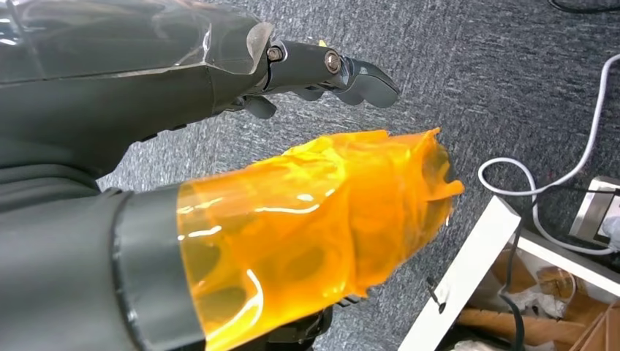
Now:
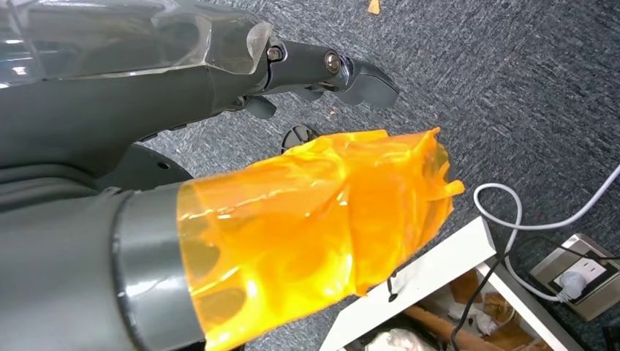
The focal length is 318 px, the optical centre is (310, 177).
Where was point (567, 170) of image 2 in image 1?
[554, 122]
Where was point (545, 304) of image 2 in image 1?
[602, 261]
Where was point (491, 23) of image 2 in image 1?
[427, 25]
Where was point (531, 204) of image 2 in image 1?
[537, 166]
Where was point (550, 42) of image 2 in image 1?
[484, 21]
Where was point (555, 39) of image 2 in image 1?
[487, 18]
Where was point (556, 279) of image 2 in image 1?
[600, 231]
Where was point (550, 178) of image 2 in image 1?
[542, 135]
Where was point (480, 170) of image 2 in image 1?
[474, 152]
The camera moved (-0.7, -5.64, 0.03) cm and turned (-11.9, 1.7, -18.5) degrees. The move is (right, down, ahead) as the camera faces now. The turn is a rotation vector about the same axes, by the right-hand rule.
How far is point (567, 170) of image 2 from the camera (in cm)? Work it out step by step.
Same point in image 1: (554, 122)
Lens distortion: small
Corrected for the turn = (554, 122) rotated by (11.9, -1.7, 18.5) degrees = (562, 136)
Disparity in y = 136 − 170 = -34 px
Pixels from centre = 136 − 177 = -41 px
Depth = (focal length × move down − pixels from centre × move ahead) / disparity = (318 × (-5.64) − (-41) × 0.03) / (-34) = (-1793.52 − (-1.23)) / (-34) = -1792.29 / (-34) = 52.7 cm
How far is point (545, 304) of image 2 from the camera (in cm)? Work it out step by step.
Same point in image 1: (602, 261)
Lens distortion: small
Corrected for the turn = (602, 261) rotated by (11.9, -1.7, 18.5) degrees = (541, 272)
Disparity in y = 272 − 304 = -32 px
Pixels from centre = 272 − 177 = 95 px
Depth = (focal length × move down − pixels from centre × move ahead) / disparity = (318 × (-5.64) − 95 × 0.03) / (-32) = (-1793.52 − 2.85) / (-32) = -1796.37 / (-32) = 56.1 cm
